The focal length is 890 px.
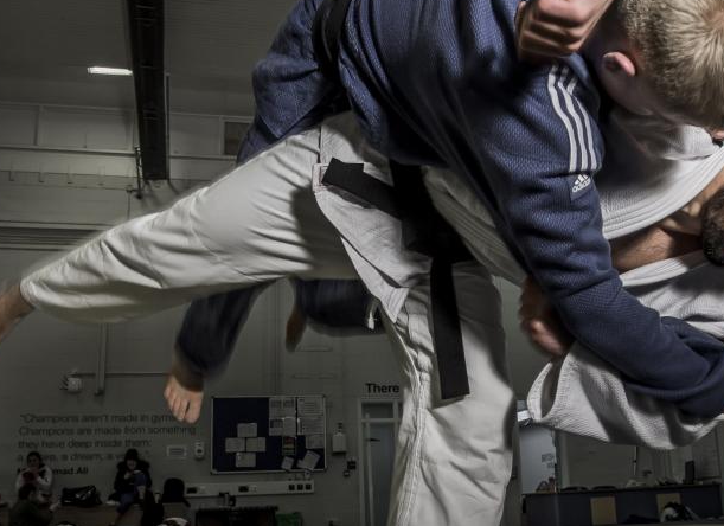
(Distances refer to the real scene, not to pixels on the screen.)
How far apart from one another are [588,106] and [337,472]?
35.2 feet

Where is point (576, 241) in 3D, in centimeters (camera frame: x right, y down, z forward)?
(28, -3, 114)

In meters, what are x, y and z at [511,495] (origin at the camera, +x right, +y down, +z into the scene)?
(1.66, 2.58, 9.73)

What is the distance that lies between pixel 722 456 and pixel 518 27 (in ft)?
34.6

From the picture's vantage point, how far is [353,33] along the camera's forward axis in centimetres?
141

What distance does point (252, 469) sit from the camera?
11312 millimetres

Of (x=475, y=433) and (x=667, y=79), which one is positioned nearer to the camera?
(x=667, y=79)

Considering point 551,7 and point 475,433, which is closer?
point 551,7

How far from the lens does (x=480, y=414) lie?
131cm

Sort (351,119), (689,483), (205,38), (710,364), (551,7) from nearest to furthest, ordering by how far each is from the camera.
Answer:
1. (551,7)
2. (710,364)
3. (351,119)
4. (205,38)
5. (689,483)

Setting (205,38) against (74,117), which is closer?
(205,38)

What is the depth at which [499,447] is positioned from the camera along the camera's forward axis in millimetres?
1316

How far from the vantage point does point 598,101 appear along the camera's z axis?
4.12 ft

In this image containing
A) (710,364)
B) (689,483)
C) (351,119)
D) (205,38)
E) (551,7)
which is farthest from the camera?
(689,483)

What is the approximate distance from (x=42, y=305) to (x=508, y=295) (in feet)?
35.8

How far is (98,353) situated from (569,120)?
1101 centimetres

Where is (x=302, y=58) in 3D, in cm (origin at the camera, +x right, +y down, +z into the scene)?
(-10, -37, 162)

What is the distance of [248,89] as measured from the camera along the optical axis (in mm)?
11380

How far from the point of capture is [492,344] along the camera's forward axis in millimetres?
1380

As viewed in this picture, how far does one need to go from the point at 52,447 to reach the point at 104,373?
1.03 metres

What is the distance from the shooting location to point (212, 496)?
1115cm

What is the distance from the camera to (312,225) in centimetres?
155

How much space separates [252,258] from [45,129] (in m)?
11.3
